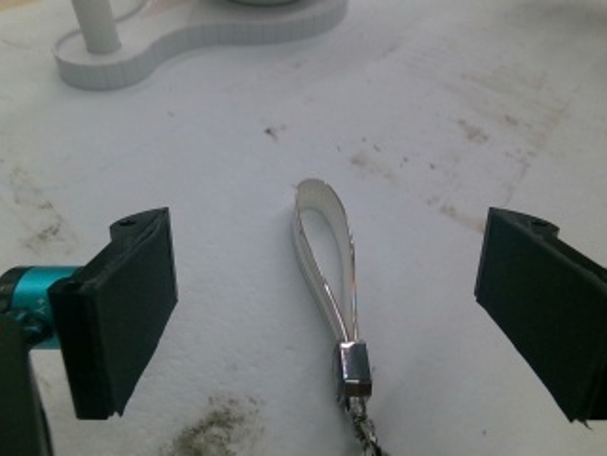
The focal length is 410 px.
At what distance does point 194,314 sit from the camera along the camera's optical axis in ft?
0.502

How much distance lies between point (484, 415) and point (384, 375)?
0.034 metres

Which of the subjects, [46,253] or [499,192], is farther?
[499,192]

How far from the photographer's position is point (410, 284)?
17.0cm

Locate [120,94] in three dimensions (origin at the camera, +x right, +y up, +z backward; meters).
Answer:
(-0.110, 0.081, -0.243)

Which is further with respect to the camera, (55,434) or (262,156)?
(262,156)

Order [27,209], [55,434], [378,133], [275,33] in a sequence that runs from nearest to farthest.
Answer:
1. [55,434]
2. [27,209]
3. [378,133]
4. [275,33]

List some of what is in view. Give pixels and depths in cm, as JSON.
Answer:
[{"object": "small metal clasp", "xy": [353, 369], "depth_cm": 12.8}]

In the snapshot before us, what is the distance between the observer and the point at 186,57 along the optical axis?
0.276 m

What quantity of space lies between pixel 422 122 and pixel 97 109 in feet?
0.620

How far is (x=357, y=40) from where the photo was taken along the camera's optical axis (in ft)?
1.021

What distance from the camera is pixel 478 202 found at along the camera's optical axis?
0.204 m

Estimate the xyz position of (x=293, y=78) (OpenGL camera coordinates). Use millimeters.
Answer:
(-7, 97, -268)

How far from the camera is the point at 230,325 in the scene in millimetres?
151

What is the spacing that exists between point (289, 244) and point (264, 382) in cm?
6.1

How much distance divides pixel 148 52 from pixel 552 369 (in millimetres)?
267

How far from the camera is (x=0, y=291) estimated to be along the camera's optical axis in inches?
3.02

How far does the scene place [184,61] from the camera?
27.3 centimetres
